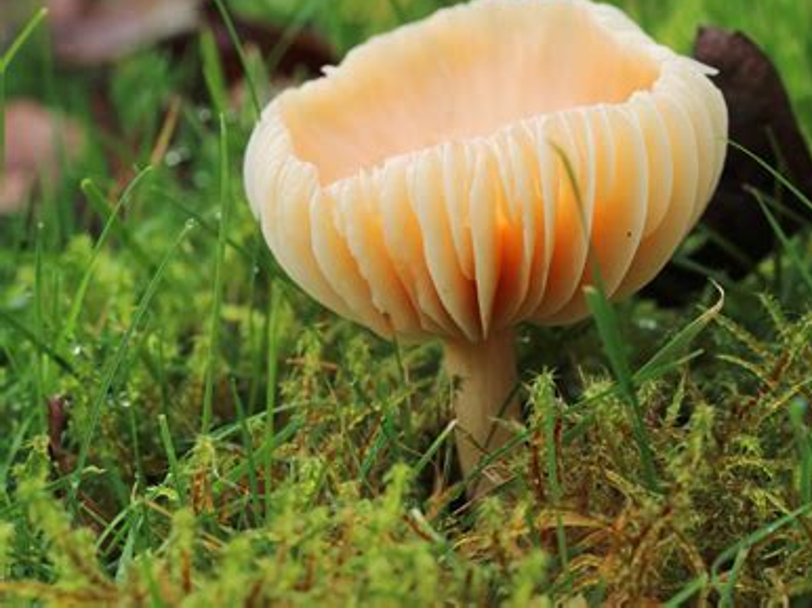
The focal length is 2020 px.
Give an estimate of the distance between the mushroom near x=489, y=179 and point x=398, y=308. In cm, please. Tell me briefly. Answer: I get 2.0 cm.
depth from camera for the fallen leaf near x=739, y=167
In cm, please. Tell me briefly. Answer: It's 23.7 cm away.
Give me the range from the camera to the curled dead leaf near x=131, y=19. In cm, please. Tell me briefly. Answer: 35.0 cm.
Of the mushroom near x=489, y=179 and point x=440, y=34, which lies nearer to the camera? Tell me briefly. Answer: I'd say the mushroom near x=489, y=179.
